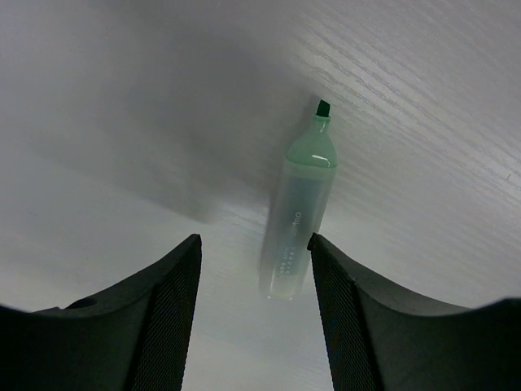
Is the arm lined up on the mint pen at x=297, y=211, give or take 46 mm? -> yes
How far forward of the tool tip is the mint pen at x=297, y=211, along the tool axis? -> 1.2 cm
